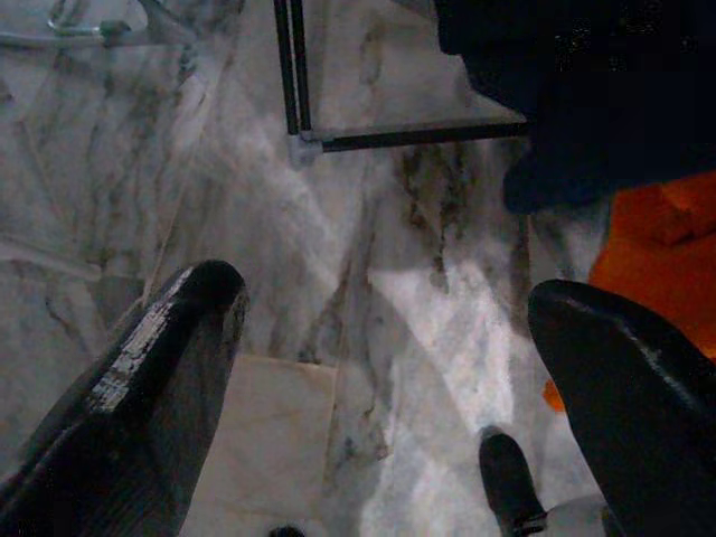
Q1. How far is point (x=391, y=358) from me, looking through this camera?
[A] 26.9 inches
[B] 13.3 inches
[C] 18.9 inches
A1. A

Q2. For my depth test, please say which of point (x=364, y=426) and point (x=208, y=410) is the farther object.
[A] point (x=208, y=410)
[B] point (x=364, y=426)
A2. B

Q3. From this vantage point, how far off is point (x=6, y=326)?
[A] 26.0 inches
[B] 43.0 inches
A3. A

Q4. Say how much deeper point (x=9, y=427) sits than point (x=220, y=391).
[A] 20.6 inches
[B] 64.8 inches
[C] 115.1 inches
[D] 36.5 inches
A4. A

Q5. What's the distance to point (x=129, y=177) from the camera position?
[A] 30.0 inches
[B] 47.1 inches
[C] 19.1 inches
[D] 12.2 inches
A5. A

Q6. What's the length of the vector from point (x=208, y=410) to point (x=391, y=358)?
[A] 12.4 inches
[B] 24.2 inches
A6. B

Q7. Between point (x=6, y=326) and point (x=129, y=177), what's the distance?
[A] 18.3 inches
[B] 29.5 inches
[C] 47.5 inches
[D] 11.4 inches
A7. D

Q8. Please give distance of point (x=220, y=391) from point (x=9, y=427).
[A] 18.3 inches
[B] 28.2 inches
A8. B

